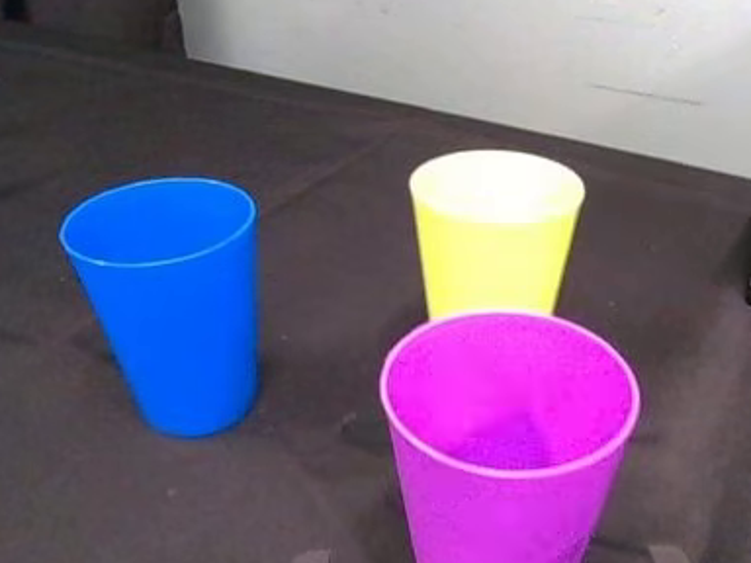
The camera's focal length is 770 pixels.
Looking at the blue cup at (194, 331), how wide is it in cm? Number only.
5.5
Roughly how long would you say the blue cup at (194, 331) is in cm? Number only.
9.5
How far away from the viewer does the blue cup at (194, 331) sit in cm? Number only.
25.8
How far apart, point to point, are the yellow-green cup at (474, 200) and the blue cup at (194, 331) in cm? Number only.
12.4
